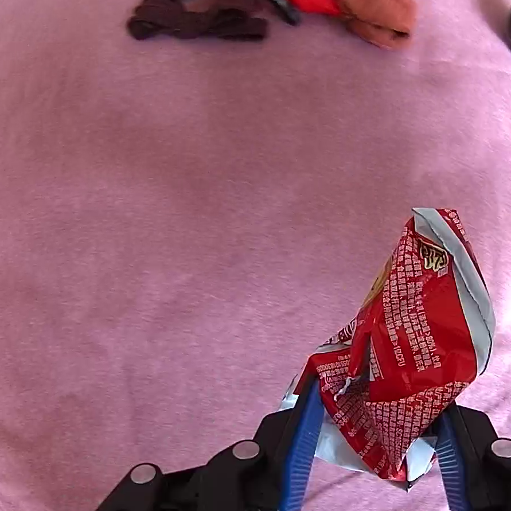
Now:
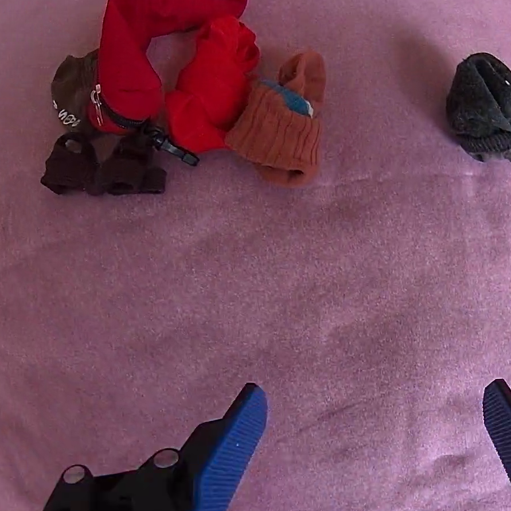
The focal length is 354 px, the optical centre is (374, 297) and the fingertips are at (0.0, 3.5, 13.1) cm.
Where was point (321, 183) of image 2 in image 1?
[411, 58]
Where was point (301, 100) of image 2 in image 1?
out of view
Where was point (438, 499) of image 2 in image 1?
out of view
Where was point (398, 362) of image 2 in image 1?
[483, 210]
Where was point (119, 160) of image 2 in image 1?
[225, 5]
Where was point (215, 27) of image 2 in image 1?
out of view
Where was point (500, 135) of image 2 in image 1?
out of view
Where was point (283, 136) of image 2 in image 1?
[392, 4]
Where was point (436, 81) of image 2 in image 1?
[494, 9]
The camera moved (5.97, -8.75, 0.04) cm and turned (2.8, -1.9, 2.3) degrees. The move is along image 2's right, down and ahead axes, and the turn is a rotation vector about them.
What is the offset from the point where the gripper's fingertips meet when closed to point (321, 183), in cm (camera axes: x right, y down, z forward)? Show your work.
Same point in image 1: (411, 58)
Lens distortion: too large to triangulate
Depth ≈ 21.4 cm
Right of the camera ≈ -3.3 cm
Down from the camera ≈ -7.2 cm
From the fingertips = (right, down, depth) - fingertips = (-3.3, -7.2, 21.4) - (0.0, 3.5, 13.1) = (-3.3, -10.7, 8.3) cm
If I closed now, would that point be between the fingertips? no
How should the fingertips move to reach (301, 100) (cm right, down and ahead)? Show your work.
Same point in image 1: out of view, so can't triangulate
Depth ≈ 17.5 cm
Right of the camera ≈ -4.1 cm
Down from the camera ≈ -11.1 cm
From the fingertips = (right, down, depth) - fingertips = (-4.1, -11.1, 17.5) - (0.0, 3.5, 13.1) = (-4.1, -14.6, 4.4) cm
If I closed now, would that point be between the fingertips? no
